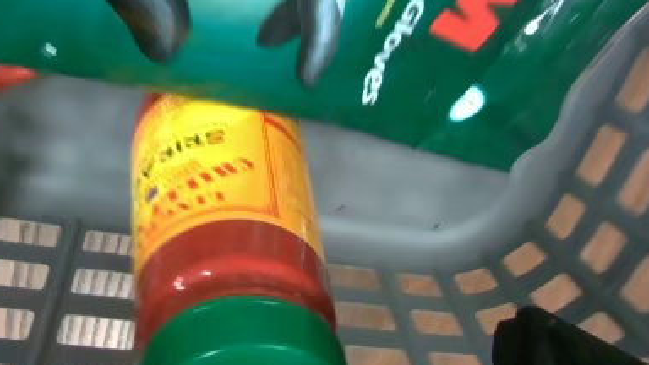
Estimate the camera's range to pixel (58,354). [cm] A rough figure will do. 18
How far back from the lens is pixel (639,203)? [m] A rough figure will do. 0.24
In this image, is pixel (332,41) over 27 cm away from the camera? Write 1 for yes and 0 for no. 0
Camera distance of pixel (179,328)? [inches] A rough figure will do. 4
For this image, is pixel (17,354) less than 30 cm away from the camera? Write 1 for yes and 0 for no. 1
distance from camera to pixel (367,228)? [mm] 274
